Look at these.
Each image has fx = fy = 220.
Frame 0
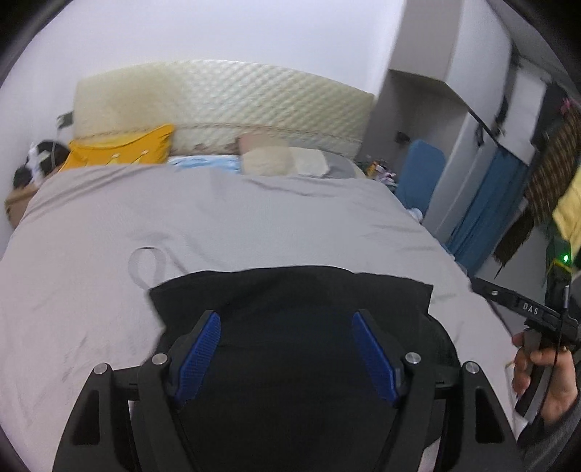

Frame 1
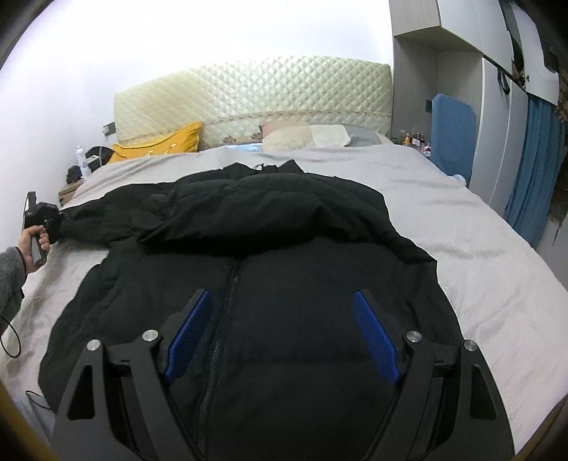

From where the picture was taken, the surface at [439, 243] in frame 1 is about 34 cm away.
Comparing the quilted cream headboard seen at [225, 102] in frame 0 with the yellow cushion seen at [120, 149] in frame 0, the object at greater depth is the quilted cream headboard.
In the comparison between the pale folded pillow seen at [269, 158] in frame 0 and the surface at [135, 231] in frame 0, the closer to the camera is the surface at [135, 231] in frame 0.
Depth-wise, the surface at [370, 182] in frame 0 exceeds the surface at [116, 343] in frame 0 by 72 cm.
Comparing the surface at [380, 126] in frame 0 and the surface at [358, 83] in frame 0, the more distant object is the surface at [380, 126] in frame 0.
